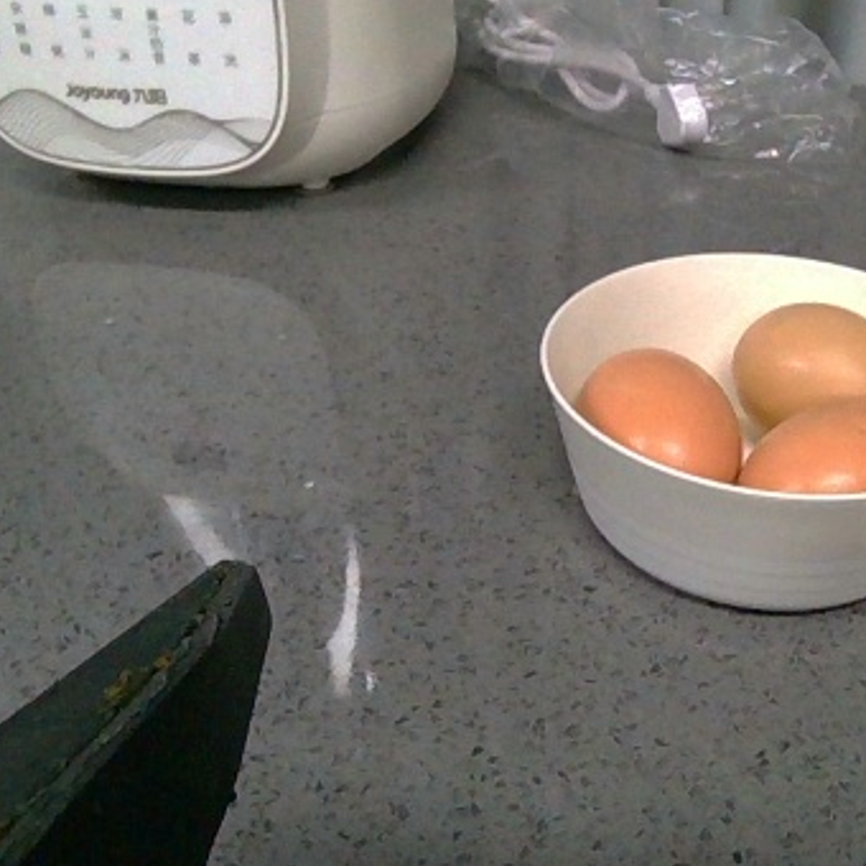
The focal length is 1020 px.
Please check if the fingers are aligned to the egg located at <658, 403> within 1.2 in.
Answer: No.
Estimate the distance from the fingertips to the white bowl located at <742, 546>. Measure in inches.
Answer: Around 5.0 in.
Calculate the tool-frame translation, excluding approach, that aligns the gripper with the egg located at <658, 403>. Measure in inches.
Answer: 0.4 in right, 2.5 in down.
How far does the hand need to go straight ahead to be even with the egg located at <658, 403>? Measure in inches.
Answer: Around 5.3 in.
